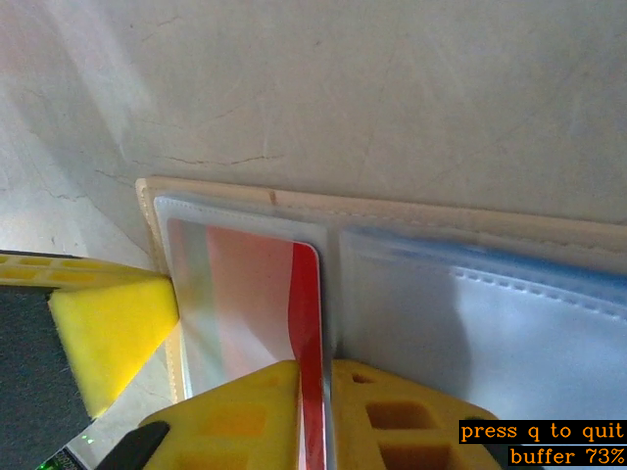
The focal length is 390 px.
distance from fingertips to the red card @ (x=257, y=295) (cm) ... 3
